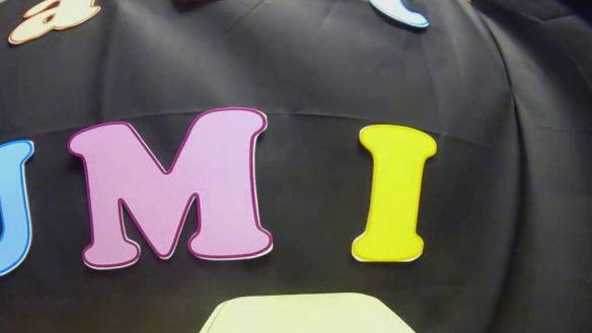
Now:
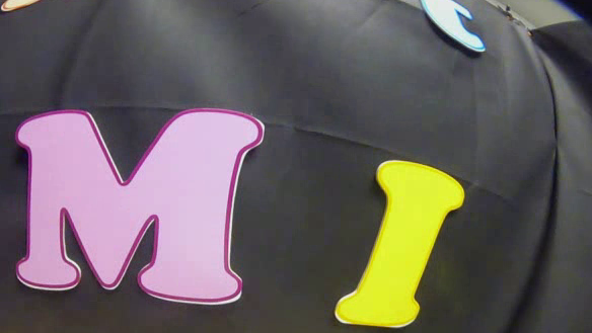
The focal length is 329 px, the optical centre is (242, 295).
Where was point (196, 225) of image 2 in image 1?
[229, 196]
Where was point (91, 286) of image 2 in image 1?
[149, 259]
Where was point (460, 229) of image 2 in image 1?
[440, 171]
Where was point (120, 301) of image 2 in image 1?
[173, 268]
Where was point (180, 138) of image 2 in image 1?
[204, 133]
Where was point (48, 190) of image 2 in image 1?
[104, 186]
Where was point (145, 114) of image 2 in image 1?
[173, 119]
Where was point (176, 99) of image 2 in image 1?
[195, 104]
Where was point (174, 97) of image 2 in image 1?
[193, 103]
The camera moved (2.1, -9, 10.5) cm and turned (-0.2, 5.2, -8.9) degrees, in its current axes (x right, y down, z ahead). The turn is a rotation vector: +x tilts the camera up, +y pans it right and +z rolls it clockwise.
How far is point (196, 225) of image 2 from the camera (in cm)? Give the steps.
Match in image 1: (229, 196)
Lens distortion: too large to triangulate
Estimated depth ≈ 41.9 cm
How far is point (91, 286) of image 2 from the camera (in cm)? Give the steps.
Match in image 1: (149, 259)
Lens distortion: too large to triangulate
Estimated depth ≈ 45.4 cm
